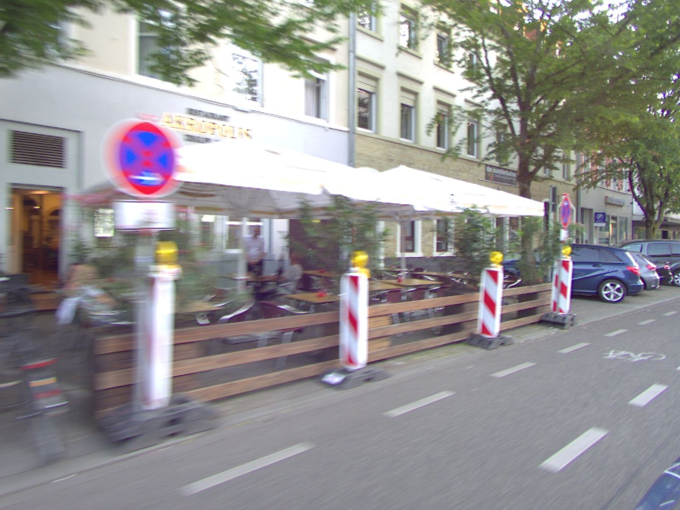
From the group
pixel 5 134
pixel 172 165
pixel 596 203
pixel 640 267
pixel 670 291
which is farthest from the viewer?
pixel 596 203

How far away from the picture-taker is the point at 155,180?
11.8 ft

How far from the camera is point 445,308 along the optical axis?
776 cm

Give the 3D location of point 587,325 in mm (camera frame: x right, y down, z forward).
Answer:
(4661, 1280, 9299)

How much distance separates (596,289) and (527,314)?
556cm

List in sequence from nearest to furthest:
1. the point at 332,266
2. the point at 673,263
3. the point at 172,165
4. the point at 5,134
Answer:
the point at 172,165 < the point at 332,266 < the point at 5,134 < the point at 673,263

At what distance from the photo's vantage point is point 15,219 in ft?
33.4

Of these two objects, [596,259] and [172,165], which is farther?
[596,259]

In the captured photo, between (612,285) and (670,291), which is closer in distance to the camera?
(612,285)

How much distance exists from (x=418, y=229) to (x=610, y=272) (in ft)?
20.1

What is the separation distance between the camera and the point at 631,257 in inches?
523

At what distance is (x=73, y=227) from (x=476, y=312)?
598cm

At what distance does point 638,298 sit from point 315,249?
11.6m

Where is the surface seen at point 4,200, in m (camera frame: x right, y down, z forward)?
(-6.22, -0.97, 8.19)

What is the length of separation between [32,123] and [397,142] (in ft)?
36.3

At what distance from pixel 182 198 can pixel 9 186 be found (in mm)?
3194

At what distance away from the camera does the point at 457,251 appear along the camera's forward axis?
25.6ft

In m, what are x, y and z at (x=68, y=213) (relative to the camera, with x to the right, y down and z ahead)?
(-5.46, -0.79, 8.95)

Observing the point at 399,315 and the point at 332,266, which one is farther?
the point at 399,315

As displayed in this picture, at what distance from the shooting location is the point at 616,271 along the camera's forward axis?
13275 millimetres

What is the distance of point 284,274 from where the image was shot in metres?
8.93

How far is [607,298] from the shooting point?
13.6 meters

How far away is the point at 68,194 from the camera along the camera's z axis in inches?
140
